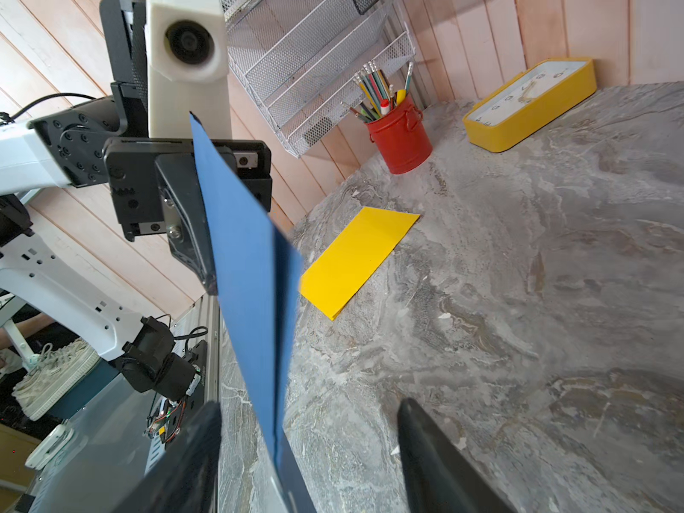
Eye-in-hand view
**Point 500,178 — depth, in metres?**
Depth: 0.426 m.

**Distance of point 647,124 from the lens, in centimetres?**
Maybe 35.4 cm.

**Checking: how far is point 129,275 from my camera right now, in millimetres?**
692 mm.

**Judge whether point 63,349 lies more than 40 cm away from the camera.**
Yes.

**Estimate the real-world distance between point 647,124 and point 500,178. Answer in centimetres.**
It's about 14.0 cm.

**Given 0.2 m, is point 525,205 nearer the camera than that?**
No.

